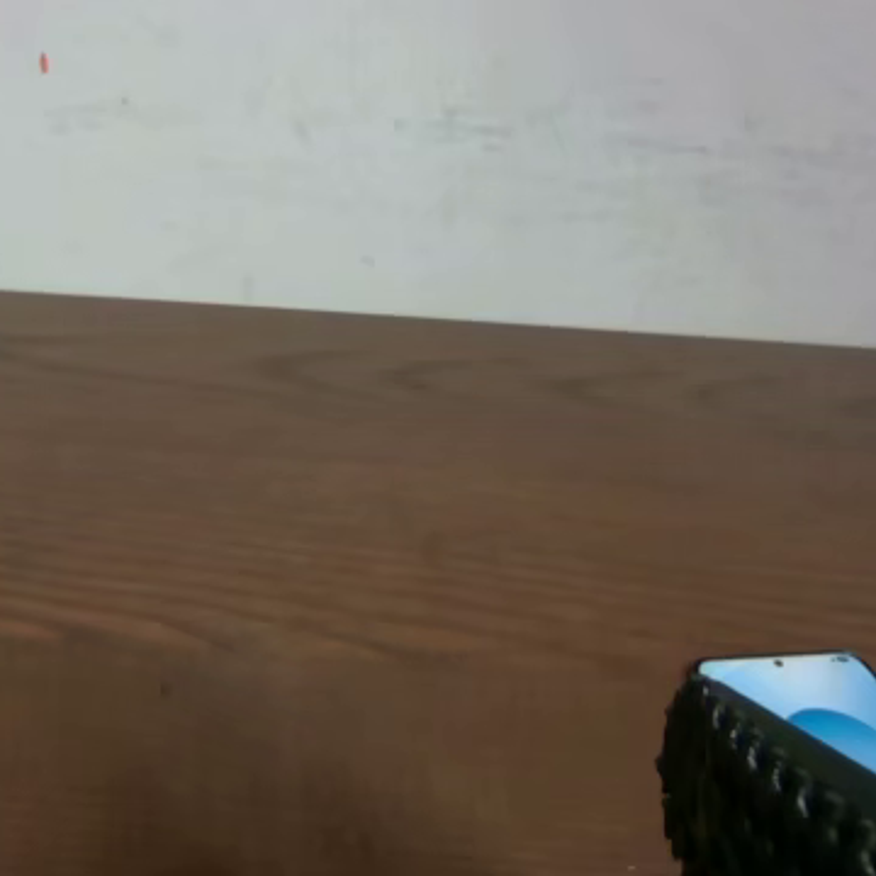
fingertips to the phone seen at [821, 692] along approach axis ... 161 mm
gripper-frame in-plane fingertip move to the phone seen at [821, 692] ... 195 mm to the right; 151 mm down
